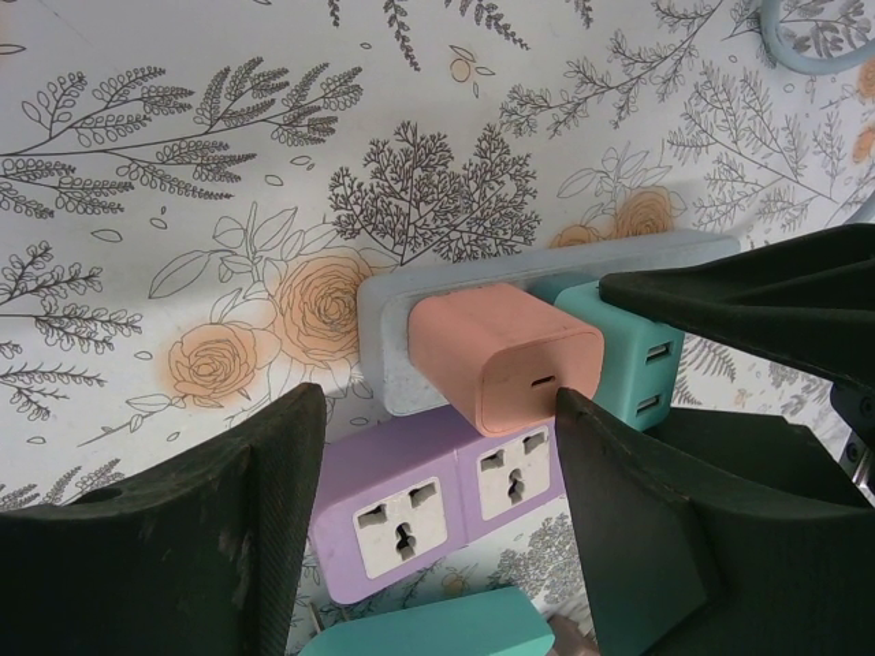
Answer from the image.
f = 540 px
1. Relative position in the image: is the grey strip located at (397, 347) right or left of the teal plug located at (622, 362)?
Left.
2. Quick one: is the gripper right or left of the salmon plug located at (505, 358) in the frame?
Left.
3. Would the fingertips move past the grey strip located at (397, 347) with the gripper advancing 10mm? Reply YES or NO.
NO.
